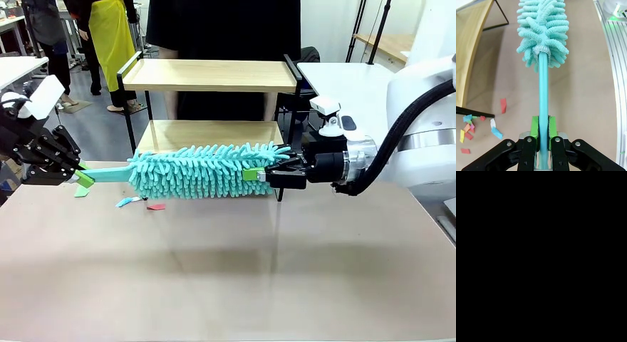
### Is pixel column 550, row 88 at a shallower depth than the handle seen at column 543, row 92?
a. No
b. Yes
a

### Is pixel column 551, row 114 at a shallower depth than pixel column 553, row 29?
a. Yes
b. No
b

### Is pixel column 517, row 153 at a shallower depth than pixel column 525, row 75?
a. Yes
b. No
a

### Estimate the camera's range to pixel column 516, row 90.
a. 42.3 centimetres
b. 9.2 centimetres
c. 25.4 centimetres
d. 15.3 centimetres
a

